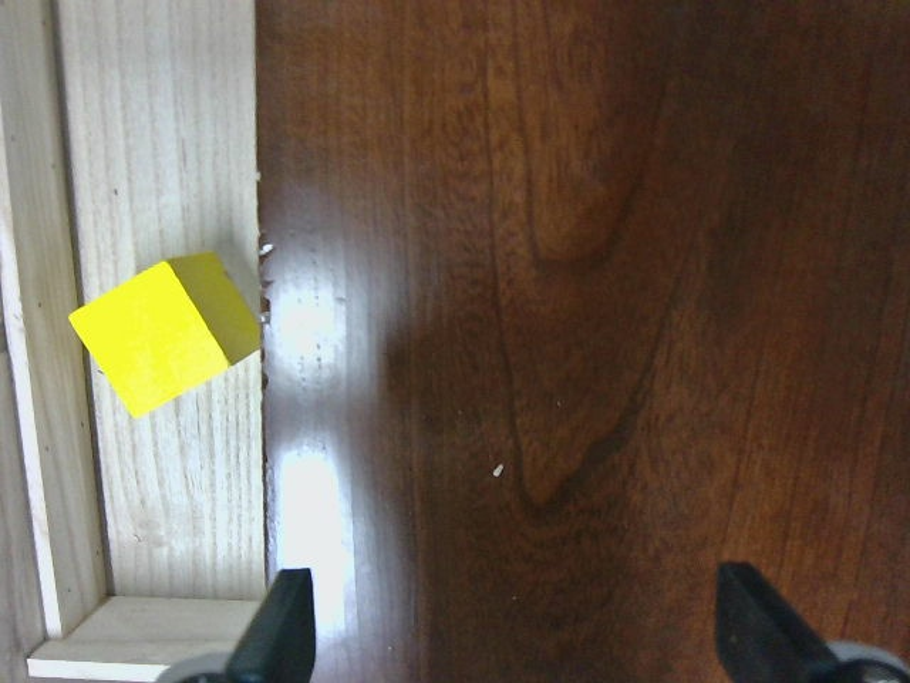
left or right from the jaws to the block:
Left.
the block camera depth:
10 inches.
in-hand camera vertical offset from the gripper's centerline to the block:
2 inches up.
